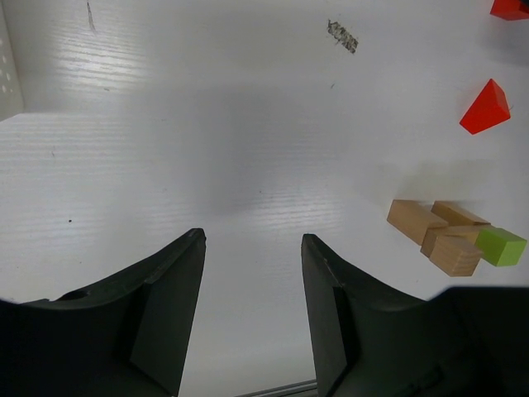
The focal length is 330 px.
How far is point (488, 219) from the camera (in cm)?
38.1
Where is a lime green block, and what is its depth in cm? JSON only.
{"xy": [502, 247], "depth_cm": 27.0}
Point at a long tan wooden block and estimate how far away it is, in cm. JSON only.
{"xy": [408, 215], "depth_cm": 30.6}
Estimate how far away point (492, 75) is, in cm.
30.1
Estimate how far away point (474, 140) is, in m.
0.33
